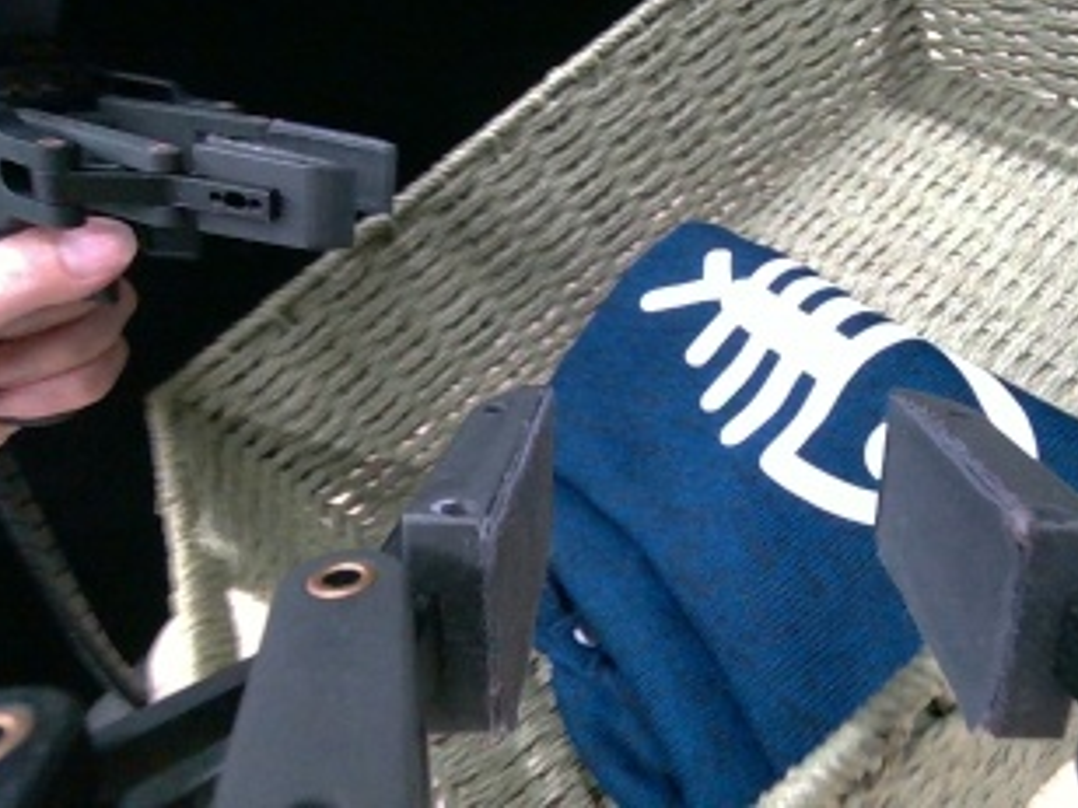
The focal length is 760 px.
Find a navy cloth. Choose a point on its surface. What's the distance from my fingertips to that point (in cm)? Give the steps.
Where the fingertips would meet: pixel (703, 432), depth: about 11.2 cm
Navy cloth: pixel (722, 631), depth: about 21.3 cm
Ahead = object depth - fingertip depth = 21.3 - 11.2 = 10.1 cm
Right of the fingertips: about 1.4 cm
Down from the fingertips: about 6.2 cm
Distance = sqrt(ahead^2 + right^2 + down^2) = sqrt(10.1^2 + 1.4^2 + 6.2^2) = 11.9 cm
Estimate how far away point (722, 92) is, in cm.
34.7
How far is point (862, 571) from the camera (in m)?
0.210
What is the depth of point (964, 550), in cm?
7.9
